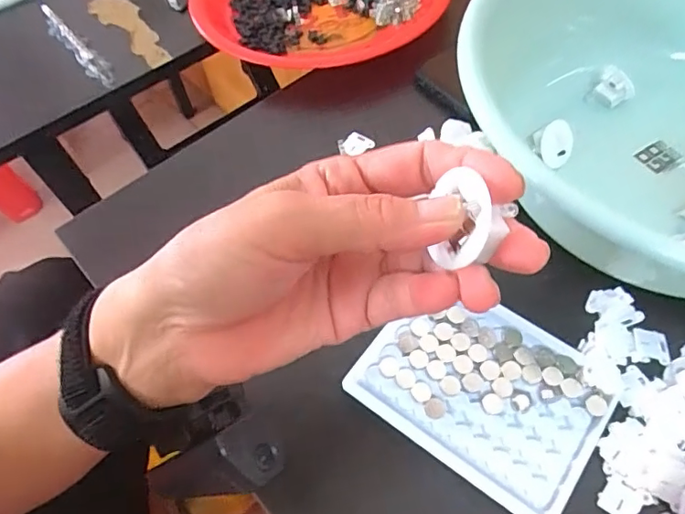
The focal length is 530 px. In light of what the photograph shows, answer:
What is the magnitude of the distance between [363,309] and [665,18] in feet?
1.115

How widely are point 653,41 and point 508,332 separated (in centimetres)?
25.4

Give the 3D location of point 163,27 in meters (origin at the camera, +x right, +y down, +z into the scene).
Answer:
(-0.166, -0.213, 0.508)

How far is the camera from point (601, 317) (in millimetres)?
317

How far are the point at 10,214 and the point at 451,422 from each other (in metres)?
1.290

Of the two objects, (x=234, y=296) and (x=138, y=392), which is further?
(x=138, y=392)

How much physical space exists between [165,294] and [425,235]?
0.090 metres

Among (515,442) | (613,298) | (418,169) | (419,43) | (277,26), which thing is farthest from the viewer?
(277,26)

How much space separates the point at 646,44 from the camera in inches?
15.38

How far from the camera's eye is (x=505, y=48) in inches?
14.90

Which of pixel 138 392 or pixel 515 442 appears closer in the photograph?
pixel 138 392

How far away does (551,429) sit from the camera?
287 mm

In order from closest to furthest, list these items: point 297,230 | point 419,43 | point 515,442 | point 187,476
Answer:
point 297,230, point 187,476, point 515,442, point 419,43

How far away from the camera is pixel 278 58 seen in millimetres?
432

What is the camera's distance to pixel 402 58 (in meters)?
0.433

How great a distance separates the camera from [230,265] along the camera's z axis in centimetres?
17.4

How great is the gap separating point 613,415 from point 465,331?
0.091 metres

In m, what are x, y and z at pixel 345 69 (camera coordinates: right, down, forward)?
(0.003, -0.151, 0.433)

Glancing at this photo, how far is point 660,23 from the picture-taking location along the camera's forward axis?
0.380 m

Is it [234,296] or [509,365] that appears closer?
[234,296]

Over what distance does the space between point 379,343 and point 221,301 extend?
15.9 cm

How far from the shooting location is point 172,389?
8.15 inches

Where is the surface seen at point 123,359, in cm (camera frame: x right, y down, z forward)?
(-8.3, 3.9, 20.6)
